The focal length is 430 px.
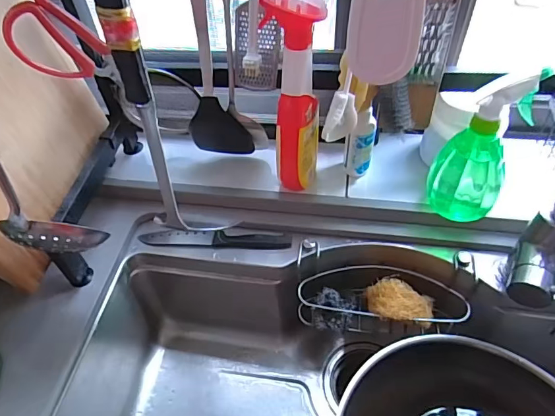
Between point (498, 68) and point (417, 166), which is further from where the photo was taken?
point (417, 166)

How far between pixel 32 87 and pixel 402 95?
18.24 inches

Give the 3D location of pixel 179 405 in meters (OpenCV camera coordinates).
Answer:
(-0.155, 0.314, 0.679)

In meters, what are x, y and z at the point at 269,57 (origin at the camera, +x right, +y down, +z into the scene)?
(-0.010, -0.196, 0.561)

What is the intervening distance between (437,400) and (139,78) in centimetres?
52.4

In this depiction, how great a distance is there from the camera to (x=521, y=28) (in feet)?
1.84

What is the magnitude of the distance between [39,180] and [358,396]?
479 mm

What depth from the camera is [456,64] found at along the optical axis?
2.137 ft

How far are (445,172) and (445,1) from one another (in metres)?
0.20

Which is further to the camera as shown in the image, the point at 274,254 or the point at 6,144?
the point at 274,254

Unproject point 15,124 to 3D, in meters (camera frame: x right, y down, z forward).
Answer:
(-0.318, -0.102, 0.509)

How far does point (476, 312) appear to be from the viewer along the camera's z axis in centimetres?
60.6

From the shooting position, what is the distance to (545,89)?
0.56 m

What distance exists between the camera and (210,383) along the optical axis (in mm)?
708

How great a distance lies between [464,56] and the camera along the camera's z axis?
0.64 m

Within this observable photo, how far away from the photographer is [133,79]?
0.31m

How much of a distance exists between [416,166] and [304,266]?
237 mm

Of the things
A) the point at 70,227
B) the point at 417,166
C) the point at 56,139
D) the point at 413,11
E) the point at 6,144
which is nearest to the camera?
the point at 413,11

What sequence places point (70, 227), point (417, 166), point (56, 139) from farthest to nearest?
point (417, 166), point (56, 139), point (70, 227)

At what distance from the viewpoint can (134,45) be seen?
29.3 centimetres

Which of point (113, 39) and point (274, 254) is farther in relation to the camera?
point (274, 254)

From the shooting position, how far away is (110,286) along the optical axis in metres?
0.59

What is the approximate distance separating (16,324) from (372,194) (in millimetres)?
540
